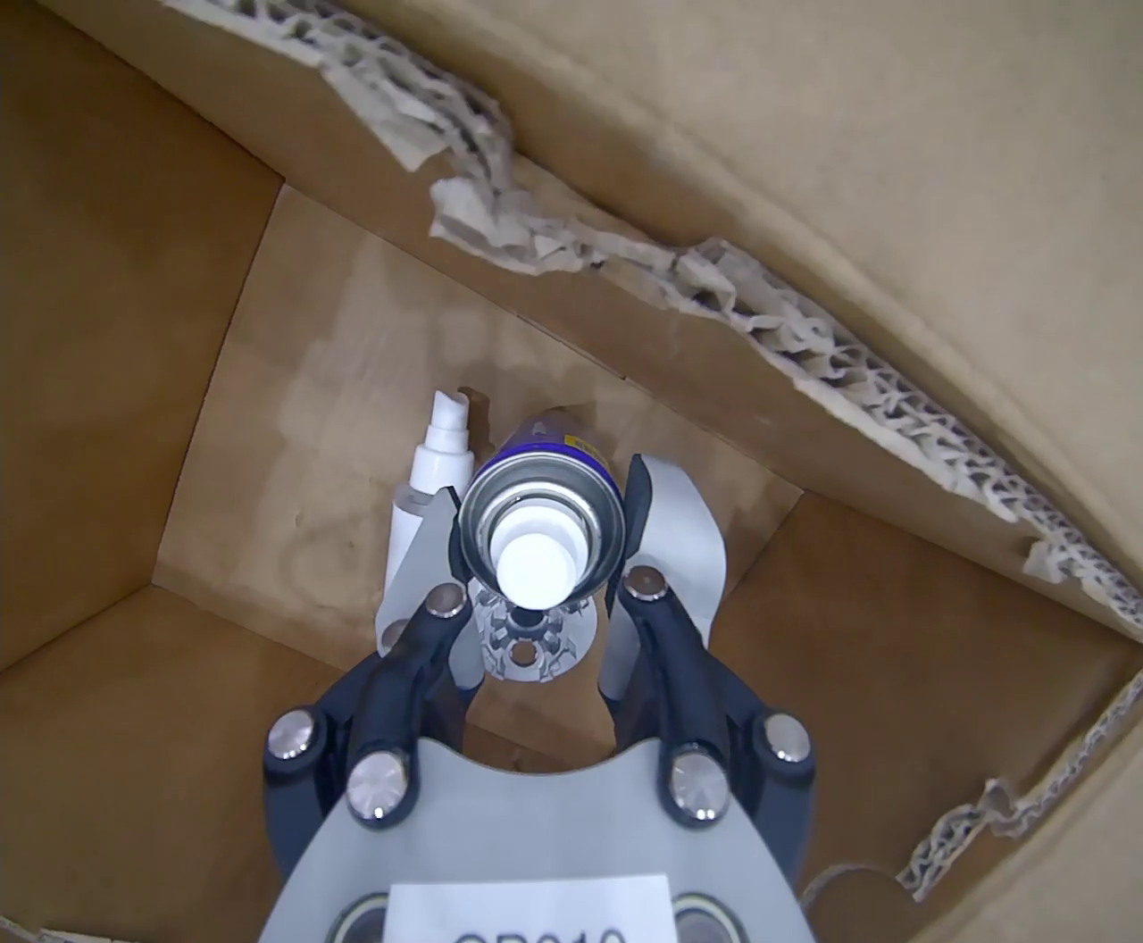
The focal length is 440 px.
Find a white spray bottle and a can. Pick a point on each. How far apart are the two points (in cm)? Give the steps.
White spray bottle: at (442, 460), depth ≈ 18.8 cm
Can: at (541, 509), depth ≈ 9.8 cm
Offset across the image ≈ 4.8 cm
Depth offset = 18.8 − 9.8 = 9.0 cm
Distance = √(offset across the image² + depth offset²) = √(4.8² + 9.0²) = 10.2 cm
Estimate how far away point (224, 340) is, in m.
0.197
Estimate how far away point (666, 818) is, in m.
0.053
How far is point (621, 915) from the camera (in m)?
0.045
